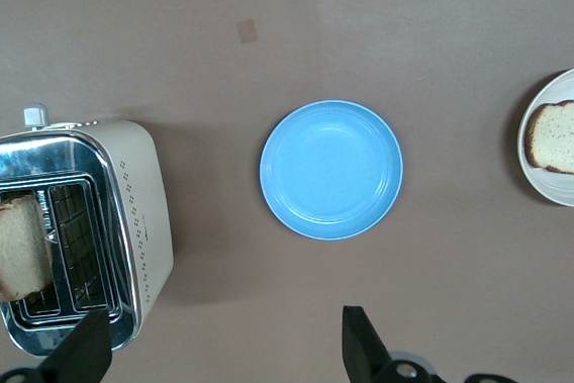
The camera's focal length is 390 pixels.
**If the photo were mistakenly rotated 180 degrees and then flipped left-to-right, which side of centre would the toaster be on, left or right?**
left

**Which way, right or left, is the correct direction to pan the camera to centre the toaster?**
left

